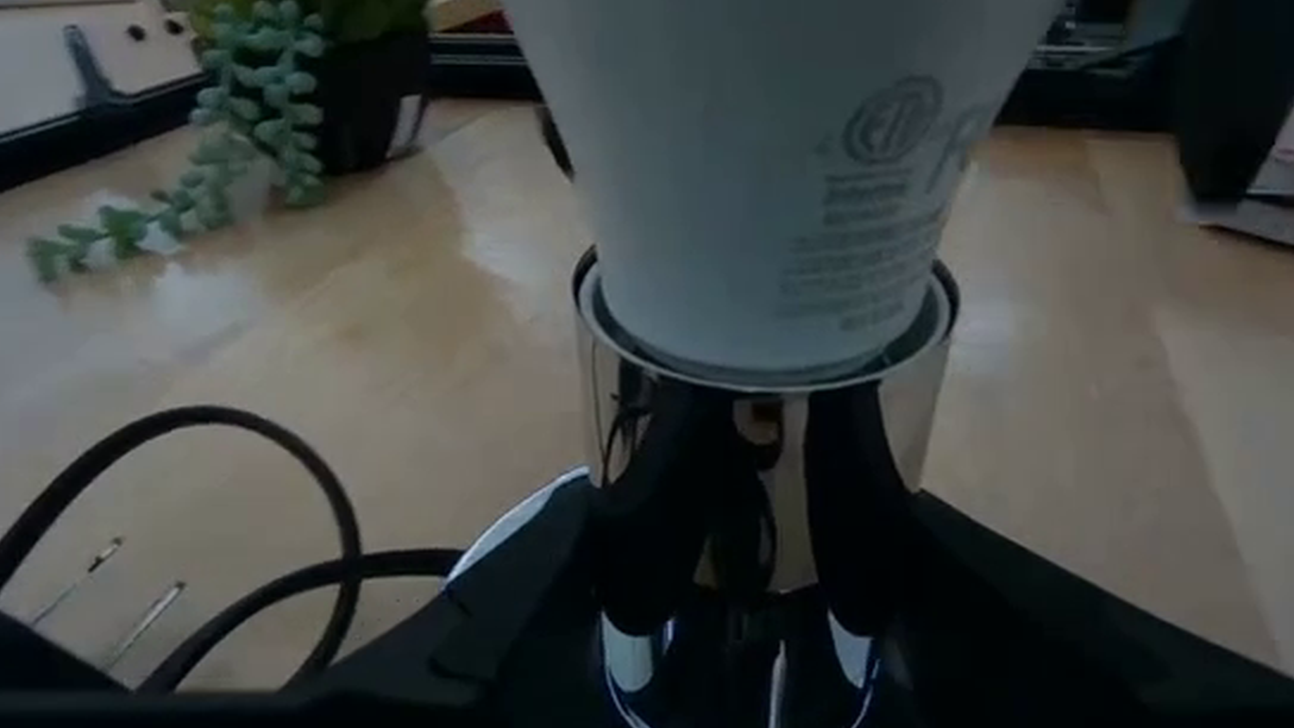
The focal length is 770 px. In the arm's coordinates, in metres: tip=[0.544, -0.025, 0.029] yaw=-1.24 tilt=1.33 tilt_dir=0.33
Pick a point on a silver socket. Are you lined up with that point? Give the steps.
Silver socket: pixel (738, 467)
Going straight down, the gripper lands at: (731, 710)
Gap right in the image ≈ -0.003 m
Gap up in the image ≈ -0.019 m (measured in the arm's xy plane; from this camera angle, the point appears above the landing spot)
Image right, in the arm's axes = (cos(yaw), sin(yaw)) = (cos(-1.24), sin(-1.24)) = (0.325, -0.946)
Image up, in the arm's axes = (-sin(yaw), cos(yaw)) = (0.946, 0.325)
Move = gap right × image right + gap up × image up = -0.003 × (0.325, -0.946) + (-0.019) × (0.946, 0.325) = (-0.019, -0.003) m
Goal = tip + move = (0.544, -0.025) + (-0.019, -0.003) = (0.525, -0.028) m
Distance to move = √((-0.019)² + (-0.003)²) = 0.019 m
Lined up (within 0.02 m)? 0.019 < 0.02, so yes
